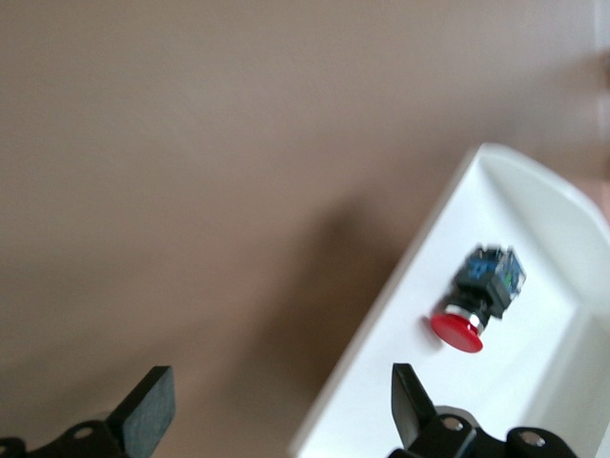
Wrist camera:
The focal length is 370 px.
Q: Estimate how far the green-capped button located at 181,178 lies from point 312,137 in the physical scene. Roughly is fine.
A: Can't see any green-capped button.
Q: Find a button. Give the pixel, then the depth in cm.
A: 477,305, 29 cm
